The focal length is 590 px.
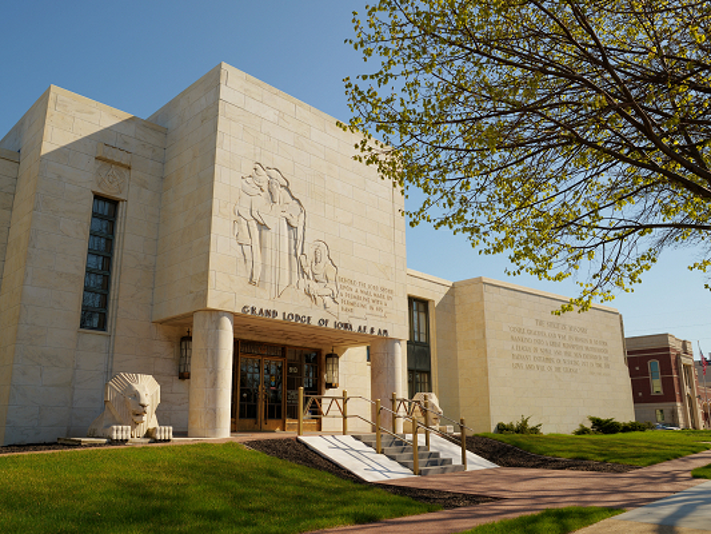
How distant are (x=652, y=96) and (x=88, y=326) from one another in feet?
46.7

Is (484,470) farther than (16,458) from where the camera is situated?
Yes

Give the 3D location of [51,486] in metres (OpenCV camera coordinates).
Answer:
(-4.34, 3.13, 8.37)

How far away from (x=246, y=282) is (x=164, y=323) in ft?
9.90

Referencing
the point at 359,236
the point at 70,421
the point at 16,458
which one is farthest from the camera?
the point at 359,236

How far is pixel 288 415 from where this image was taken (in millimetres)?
19763

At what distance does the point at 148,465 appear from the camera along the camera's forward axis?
1010 cm

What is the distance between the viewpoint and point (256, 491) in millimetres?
9396

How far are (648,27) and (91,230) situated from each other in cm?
1417

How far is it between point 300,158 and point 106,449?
1046 cm

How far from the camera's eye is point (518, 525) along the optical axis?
24.6ft

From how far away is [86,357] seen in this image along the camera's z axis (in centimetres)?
1533

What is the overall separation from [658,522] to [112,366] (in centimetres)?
1317

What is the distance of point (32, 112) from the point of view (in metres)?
16.8

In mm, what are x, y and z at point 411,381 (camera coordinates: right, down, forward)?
(2457, 5008, 25753)

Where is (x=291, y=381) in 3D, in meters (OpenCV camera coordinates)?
(-2.21, 3.93, 20.18)

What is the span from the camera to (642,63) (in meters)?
9.36

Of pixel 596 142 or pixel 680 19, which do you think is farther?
pixel 596 142

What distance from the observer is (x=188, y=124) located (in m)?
17.4

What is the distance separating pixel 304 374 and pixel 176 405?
512cm

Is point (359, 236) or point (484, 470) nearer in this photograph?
point (484, 470)

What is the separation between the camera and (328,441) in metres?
14.2

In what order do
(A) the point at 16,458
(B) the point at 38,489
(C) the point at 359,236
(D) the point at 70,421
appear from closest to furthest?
(B) the point at 38,489 → (A) the point at 16,458 → (D) the point at 70,421 → (C) the point at 359,236
